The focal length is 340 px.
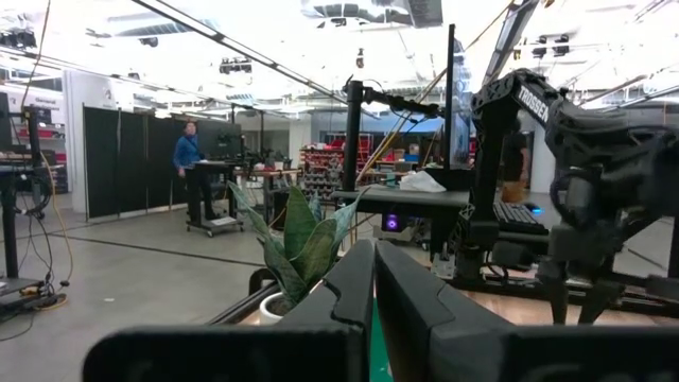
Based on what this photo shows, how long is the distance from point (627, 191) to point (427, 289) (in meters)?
0.400

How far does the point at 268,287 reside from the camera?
675 millimetres

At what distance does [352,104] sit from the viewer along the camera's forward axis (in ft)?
3.446

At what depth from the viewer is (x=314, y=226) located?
43.2 centimetres

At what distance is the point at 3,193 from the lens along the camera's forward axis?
2095 millimetres

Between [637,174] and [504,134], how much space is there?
0.323 metres

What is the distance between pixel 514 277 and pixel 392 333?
769mm

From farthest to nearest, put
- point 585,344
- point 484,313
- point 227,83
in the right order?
point 227,83 > point 484,313 > point 585,344

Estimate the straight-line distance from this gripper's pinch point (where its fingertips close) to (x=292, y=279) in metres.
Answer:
0.363

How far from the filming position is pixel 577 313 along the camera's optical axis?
0.601 metres

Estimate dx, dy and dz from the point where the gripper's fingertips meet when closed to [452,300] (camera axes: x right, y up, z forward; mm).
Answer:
(11, -2, -43)

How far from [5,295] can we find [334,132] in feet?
12.587

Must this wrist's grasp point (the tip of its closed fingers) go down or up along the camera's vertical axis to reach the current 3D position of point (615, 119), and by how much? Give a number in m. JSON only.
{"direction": "up", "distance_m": 0.102}

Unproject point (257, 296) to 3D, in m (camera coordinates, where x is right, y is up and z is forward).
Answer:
(-0.157, -0.188, 0.630)

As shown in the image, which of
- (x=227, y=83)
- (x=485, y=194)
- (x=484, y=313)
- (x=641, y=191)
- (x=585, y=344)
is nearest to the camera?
(x=585, y=344)

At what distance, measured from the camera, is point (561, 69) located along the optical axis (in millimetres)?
4425

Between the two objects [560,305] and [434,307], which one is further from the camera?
[560,305]

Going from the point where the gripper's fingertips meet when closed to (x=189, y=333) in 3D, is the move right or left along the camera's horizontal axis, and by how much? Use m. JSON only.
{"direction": "left", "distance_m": 0.026}

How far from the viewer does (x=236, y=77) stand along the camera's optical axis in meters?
4.945

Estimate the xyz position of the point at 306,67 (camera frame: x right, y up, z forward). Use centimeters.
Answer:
(-51.0, 177.1, 479.0)

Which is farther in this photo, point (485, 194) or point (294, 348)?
point (485, 194)

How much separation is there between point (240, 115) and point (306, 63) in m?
1.241

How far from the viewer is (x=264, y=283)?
0.716m

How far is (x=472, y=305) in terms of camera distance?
0.213 feet

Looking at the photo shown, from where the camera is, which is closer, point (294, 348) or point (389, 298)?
point (294, 348)

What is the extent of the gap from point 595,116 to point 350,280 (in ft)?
1.459

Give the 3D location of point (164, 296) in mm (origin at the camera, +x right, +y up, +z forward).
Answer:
(-1213, -699, 2330)
